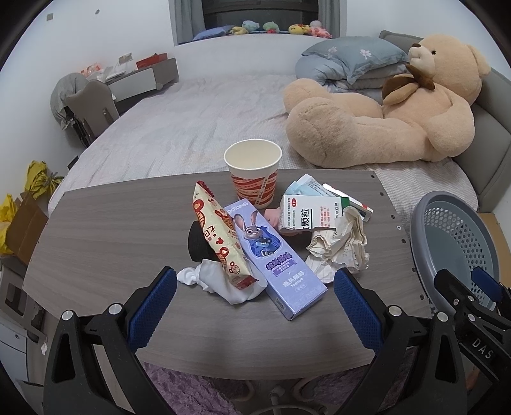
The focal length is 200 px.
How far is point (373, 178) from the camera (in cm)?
31.7
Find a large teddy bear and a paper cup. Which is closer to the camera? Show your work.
Large teddy bear: pixel (392, 105), depth ≈ 56.1 cm
Paper cup: pixel (252, 171), depth ≈ 21.8 cm
Depths: 21.8 < 56.1
Answer: paper cup
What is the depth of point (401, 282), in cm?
19.2
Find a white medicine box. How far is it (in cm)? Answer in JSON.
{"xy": [310, 212], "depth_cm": 20.2}
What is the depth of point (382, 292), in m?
0.188
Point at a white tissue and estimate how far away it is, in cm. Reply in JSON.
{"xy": [221, 281], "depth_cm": 16.7}
